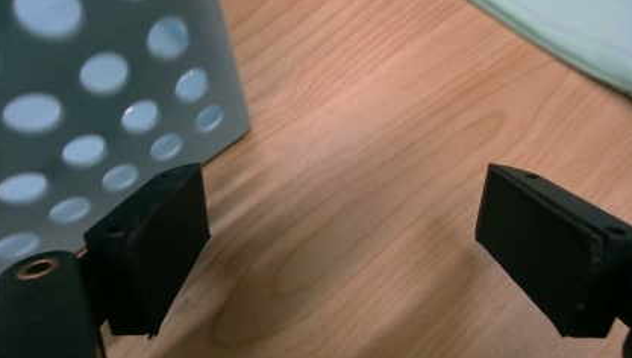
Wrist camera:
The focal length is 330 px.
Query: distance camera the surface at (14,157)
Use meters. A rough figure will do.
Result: 0.08
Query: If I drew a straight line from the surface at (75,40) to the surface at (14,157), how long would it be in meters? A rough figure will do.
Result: 0.03
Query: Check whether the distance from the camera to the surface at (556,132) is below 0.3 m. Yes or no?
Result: yes
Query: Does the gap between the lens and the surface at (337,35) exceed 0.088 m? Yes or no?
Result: yes
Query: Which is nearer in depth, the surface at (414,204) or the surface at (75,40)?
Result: surface at (75,40)
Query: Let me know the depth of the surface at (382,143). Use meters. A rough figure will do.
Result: 0.12
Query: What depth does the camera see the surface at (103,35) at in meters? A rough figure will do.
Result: 0.07
